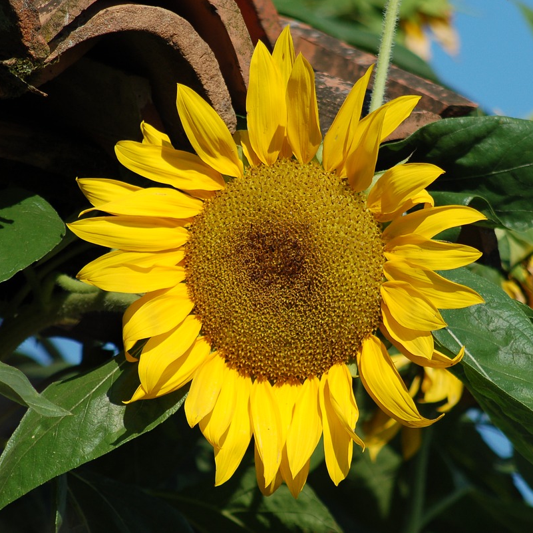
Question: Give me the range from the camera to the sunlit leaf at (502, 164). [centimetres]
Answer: That's 66.8 centimetres.

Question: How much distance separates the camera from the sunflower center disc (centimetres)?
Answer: It's about 60.5 centimetres away.

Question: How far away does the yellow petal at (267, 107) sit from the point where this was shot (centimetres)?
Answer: Its depth is about 60.1 centimetres.

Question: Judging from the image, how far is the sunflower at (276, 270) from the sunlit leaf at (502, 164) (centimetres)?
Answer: Around 14.7 centimetres.

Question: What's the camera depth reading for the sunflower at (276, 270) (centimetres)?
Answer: Around 60.5 centimetres.

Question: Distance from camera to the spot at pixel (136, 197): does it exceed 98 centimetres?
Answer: No.

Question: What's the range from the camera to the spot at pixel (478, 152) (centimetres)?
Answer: Maybe 66.5 centimetres.

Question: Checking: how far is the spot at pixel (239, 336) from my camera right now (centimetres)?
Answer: It's 61.1 centimetres away.

